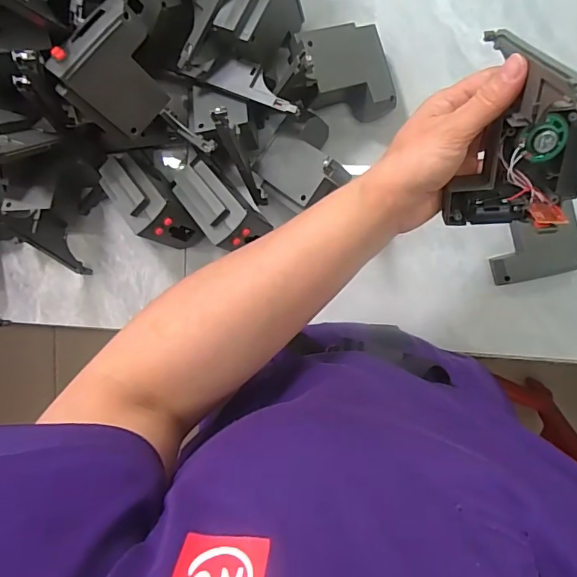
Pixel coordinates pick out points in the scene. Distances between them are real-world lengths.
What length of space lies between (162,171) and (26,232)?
136mm

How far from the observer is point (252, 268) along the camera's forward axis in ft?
0.913

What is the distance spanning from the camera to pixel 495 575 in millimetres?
167

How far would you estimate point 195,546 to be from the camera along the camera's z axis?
6.35 inches

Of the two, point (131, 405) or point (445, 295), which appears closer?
point (131, 405)

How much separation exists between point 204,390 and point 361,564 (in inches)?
5.49

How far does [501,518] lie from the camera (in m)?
0.188

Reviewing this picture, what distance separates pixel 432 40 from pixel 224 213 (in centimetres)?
25.6

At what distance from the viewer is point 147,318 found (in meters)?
0.269

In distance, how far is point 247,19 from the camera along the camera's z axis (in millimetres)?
365

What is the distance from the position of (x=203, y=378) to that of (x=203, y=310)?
0.124 ft

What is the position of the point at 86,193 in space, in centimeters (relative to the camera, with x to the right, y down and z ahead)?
(-20.7, -10.1, 49.2)

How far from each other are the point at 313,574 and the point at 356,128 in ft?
1.285

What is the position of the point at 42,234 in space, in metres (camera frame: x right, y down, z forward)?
(-0.221, -0.051, 0.435)

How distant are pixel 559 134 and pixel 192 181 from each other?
0.938ft

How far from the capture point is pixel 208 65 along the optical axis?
16.13 inches

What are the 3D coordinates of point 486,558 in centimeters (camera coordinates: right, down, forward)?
(7.1, 9.5, 17.2)

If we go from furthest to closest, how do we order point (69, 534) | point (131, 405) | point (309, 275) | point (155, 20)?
point (155, 20) → point (309, 275) → point (131, 405) → point (69, 534)

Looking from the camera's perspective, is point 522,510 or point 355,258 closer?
point 522,510

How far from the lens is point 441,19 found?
42.4 centimetres

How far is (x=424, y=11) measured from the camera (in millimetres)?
426

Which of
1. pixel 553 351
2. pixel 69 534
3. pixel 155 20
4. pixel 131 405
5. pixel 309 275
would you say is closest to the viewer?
pixel 69 534

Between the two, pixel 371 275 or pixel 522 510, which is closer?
pixel 522 510
